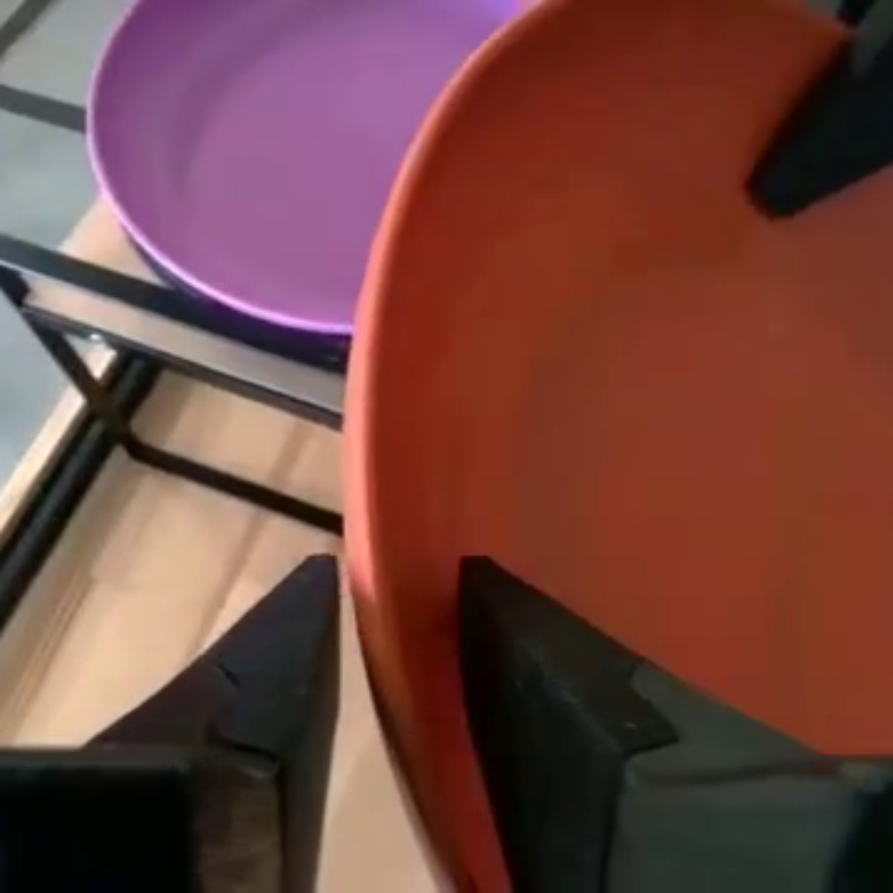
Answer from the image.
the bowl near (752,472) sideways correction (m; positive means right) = 0.073
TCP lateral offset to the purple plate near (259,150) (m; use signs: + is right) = -0.039
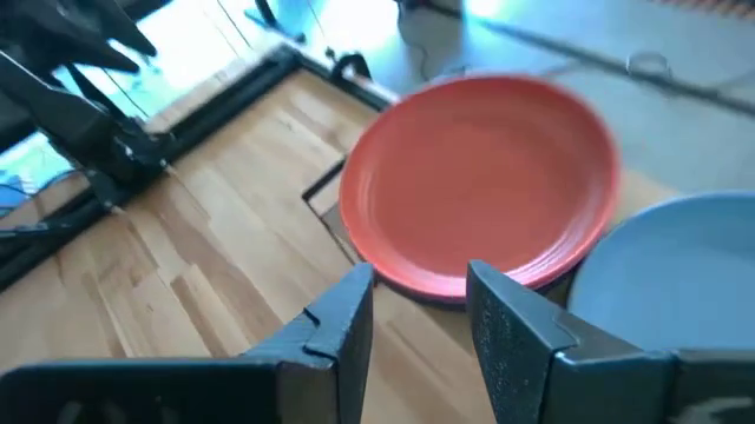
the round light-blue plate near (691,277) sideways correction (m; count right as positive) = 0.179
